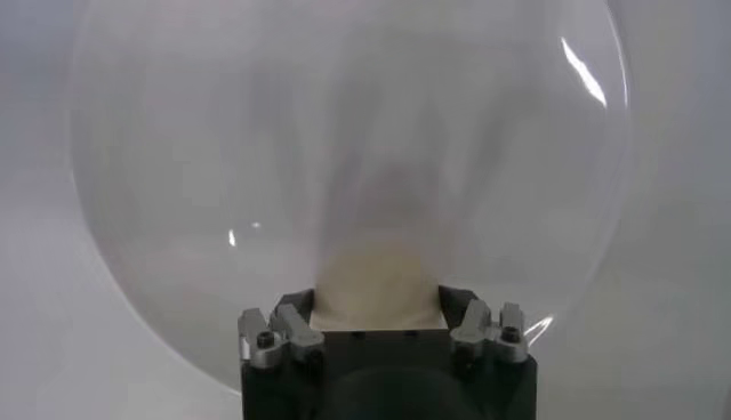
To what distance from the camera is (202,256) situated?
22.5 cm

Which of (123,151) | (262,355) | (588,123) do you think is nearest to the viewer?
(262,355)

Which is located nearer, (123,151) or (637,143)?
(123,151)

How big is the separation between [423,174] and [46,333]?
9.83 inches

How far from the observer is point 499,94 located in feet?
0.756

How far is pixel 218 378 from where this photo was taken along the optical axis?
236mm

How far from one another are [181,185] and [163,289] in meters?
0.062

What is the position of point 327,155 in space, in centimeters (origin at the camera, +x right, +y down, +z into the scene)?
(-2.5, -3.7, 22.8)

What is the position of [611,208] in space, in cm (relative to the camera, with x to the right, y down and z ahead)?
(15.4, -0.5, 23.6)

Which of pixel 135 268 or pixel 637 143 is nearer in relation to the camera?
pixel 135 268

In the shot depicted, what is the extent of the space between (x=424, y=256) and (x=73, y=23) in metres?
0.240

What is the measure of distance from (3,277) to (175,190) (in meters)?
0.114

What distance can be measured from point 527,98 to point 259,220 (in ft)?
0.591

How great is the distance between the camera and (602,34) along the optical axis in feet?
0.705

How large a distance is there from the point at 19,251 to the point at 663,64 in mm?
417

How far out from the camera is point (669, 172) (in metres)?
0.260

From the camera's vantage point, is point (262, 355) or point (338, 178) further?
point (338, 178)

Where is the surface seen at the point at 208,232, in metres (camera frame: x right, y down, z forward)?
(-0.095, 0.009, 0.224)

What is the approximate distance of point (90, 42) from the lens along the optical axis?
0.185m

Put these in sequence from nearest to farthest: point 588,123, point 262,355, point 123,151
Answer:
point 262,355
point 123,151
point 588,123

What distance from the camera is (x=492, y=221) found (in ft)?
0.803

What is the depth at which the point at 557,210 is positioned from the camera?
24.1 cm

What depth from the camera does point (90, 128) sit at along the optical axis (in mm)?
193
